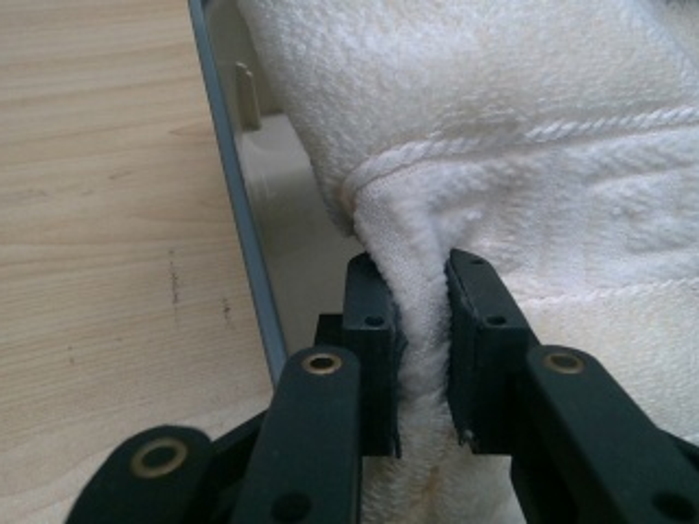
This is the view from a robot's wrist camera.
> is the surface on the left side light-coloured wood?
yes, it looks like light wood
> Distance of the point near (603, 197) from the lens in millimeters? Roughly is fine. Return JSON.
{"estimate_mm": 115}
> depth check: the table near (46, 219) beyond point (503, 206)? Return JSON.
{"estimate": true}
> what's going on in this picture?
a black robot gripper has its jaws around the edge of a folded white towel in a shallow container on a light wood surface.
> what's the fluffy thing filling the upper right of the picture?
a white towel
